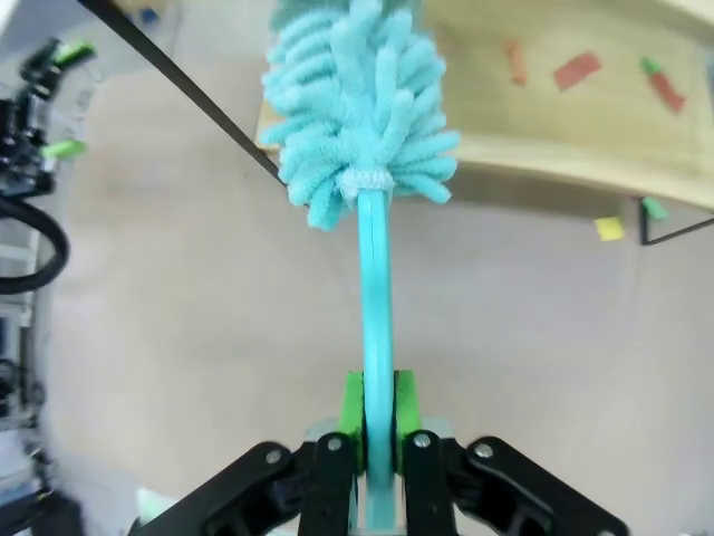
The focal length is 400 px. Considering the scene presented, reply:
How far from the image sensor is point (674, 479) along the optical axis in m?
0.356

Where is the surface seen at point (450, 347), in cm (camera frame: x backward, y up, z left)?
(-41.2, -7.5, -10.0)

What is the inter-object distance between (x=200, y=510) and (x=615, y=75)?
1.231 ft

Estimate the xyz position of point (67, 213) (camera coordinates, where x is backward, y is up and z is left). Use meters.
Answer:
(-0.493, 0.095, 0.435)

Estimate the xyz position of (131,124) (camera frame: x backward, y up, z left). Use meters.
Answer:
(-0.486, 0.218, 0.322)

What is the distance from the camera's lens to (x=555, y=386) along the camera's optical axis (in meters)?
0.393

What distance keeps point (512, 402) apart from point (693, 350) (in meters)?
0.257

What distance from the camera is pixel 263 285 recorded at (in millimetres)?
443

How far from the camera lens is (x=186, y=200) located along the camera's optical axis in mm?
464

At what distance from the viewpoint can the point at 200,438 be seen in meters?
0.442

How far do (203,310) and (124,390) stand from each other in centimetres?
17.0

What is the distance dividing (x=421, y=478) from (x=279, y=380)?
0.367 meters

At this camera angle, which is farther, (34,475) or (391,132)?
(34,475)

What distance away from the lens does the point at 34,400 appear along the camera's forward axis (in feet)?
4.828

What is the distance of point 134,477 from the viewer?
0.451 m

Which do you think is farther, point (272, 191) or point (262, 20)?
point (262, 20)

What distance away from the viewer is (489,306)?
409mm

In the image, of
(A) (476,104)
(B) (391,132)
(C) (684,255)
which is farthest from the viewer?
(C) (684,255)

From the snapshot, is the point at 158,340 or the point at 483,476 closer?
the point at 483,476

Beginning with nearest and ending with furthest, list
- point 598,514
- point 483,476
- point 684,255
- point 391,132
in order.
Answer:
point 598,514
point 483,476
point 391,132
point 684,255

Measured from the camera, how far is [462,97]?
0.876 ft

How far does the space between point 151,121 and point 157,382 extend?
353 mm

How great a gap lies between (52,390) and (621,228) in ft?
2.673
